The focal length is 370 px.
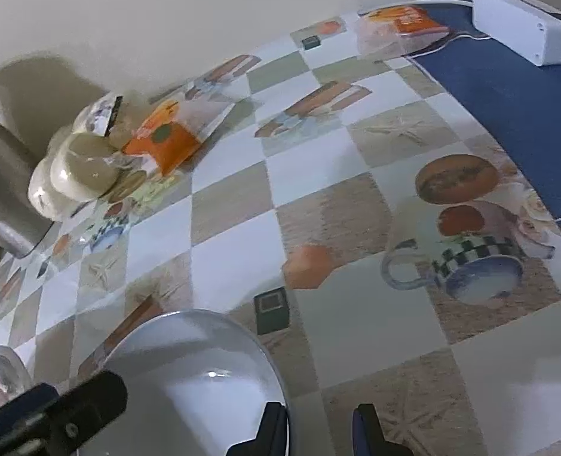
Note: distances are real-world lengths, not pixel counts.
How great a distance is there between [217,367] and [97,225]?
258mm

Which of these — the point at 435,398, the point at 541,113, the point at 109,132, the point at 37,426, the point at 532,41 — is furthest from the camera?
the point at 109,132

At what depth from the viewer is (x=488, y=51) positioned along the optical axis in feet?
0.94

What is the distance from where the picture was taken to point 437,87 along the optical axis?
0.881 ft

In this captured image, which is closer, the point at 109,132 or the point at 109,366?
the point at 109,366

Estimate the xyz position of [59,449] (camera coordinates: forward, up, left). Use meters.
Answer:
(0.083, -0.061, 0.071)

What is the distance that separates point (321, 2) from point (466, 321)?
42.9 centimetres

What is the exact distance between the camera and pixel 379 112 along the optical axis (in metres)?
0.27

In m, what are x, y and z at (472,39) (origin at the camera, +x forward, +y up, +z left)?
(0.307, 0.208, -0.185)

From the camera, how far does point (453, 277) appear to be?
0.17 meters

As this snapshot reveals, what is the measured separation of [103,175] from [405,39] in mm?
326

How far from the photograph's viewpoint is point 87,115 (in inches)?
14.98

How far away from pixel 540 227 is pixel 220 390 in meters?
0.19

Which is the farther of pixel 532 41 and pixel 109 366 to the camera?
pixel 532 41

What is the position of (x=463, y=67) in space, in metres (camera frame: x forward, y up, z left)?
(0.278, 0.153, -0.154)

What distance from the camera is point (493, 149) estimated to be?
0.21 meters

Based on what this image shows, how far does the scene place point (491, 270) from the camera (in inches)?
6.45

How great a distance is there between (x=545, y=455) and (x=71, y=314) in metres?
0.35

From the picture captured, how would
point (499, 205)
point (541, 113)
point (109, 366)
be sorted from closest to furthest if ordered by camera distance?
point (109, 366) < point (499, 205) < point (541, 113)

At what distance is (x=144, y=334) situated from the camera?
15.9 centimetres

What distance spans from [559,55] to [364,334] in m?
0.31

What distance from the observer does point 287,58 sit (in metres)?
0.40

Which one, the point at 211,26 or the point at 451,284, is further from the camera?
the point at 211,26
